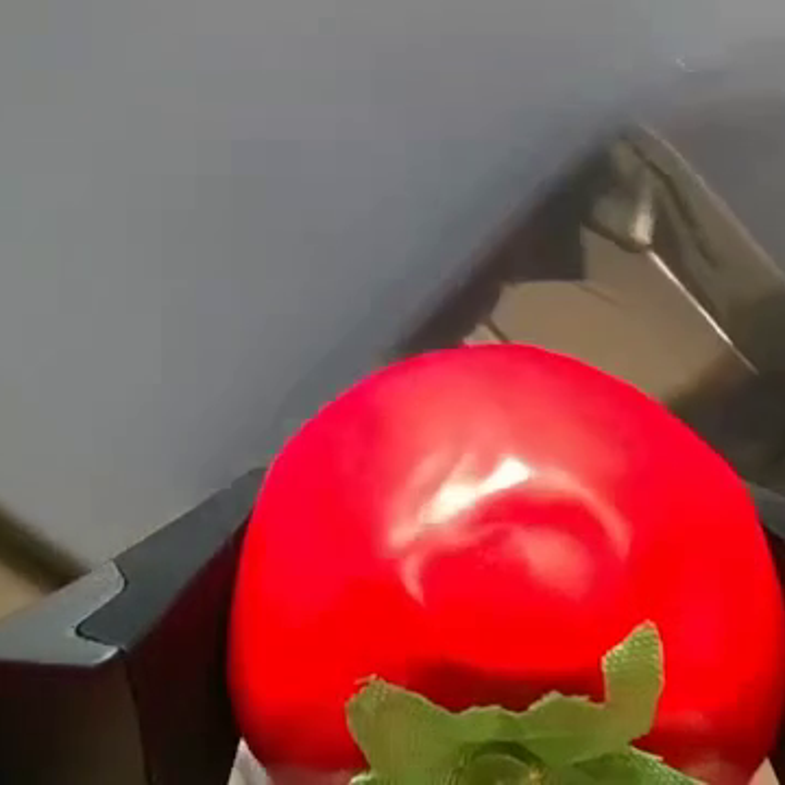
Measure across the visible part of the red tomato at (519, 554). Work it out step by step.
Actual span ≈ 5.6 cm
Endpoints: (240, 554), (768, 554)
Span in pixels = 768 - 240 = 528 px
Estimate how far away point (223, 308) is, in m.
0.195
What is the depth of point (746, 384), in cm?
21.6
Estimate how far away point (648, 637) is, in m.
0.063
